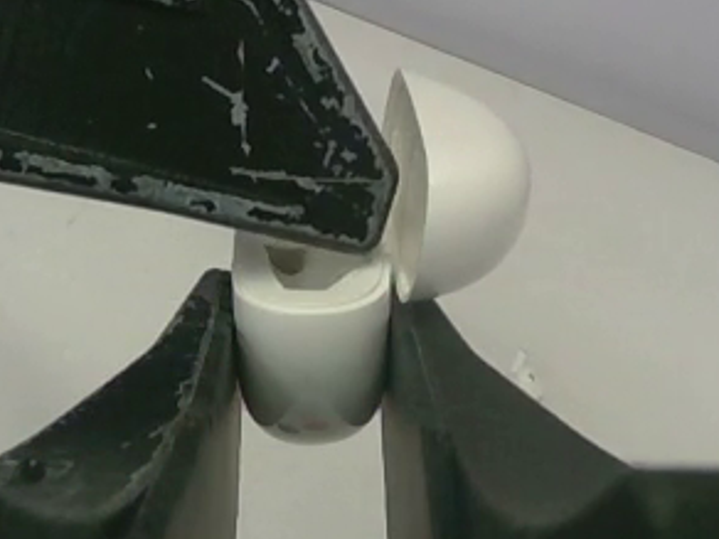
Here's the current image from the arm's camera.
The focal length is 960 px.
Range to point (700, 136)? 67.5 cm
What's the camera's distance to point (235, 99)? 11.0 cm
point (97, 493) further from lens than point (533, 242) no
